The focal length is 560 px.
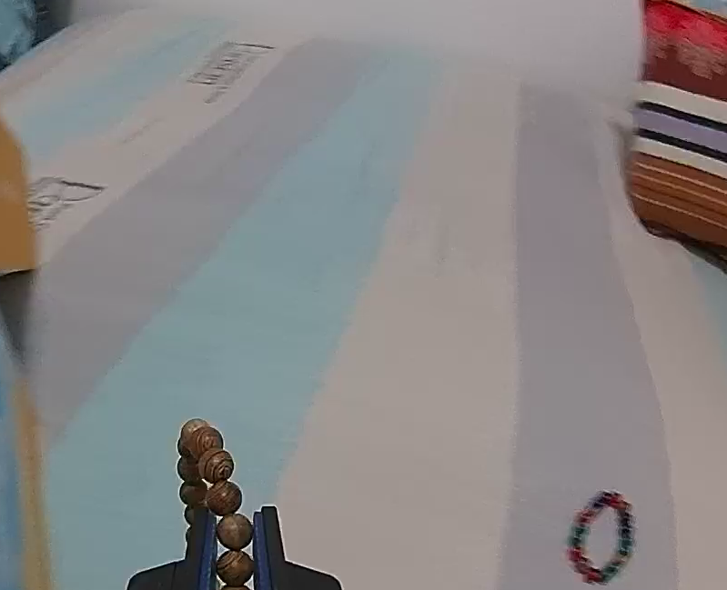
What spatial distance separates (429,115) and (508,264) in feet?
1.290

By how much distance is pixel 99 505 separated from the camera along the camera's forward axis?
0.966 feet

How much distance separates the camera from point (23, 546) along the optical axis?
22.0cm

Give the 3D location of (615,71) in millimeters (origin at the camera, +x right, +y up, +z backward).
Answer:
(557, 489, -1054)

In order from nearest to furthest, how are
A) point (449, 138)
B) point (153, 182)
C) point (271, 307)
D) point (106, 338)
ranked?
1. point (106, 338)
2. point (271, 307)
3. point (153, 182)
4. point (449, 138)

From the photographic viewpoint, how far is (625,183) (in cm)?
85.2

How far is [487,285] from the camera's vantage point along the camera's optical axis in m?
0.561

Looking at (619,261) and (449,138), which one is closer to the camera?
(619,261)

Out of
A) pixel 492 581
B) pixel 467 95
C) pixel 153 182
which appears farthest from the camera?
pixel 467 95

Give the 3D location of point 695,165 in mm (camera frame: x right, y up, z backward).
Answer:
(490, 203, -701)

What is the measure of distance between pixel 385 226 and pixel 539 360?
0.229 meters

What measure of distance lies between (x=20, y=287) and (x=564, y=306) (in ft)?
1.745

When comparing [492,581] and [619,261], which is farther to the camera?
[619,261]

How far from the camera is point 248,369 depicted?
1.342 ft

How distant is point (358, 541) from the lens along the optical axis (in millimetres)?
311

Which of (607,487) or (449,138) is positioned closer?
(607,487)

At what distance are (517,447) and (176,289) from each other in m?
0.312

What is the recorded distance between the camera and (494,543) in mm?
326

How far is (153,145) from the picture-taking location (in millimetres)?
715

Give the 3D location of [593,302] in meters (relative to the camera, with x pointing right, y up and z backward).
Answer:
(0.253, 0.000, -0.580)

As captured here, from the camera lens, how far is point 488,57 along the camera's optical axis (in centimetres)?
110.5

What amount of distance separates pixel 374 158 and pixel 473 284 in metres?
0.276

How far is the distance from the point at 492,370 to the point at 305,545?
0.740 ft
